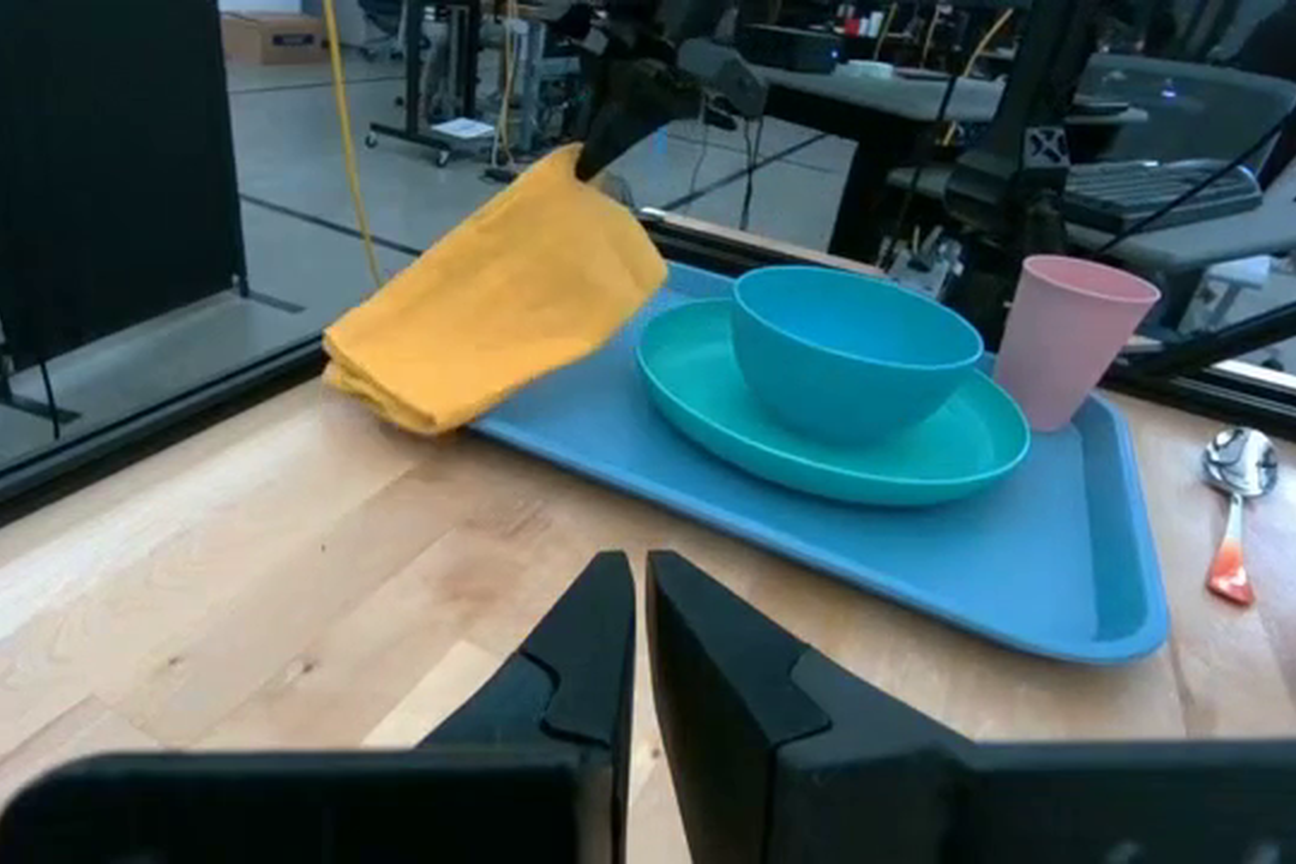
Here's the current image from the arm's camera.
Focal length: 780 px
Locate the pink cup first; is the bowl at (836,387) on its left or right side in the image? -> Left.
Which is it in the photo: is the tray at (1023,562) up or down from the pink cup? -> Down.
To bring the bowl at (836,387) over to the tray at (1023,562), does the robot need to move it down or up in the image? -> Down.
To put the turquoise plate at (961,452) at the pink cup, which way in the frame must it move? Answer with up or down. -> Up.
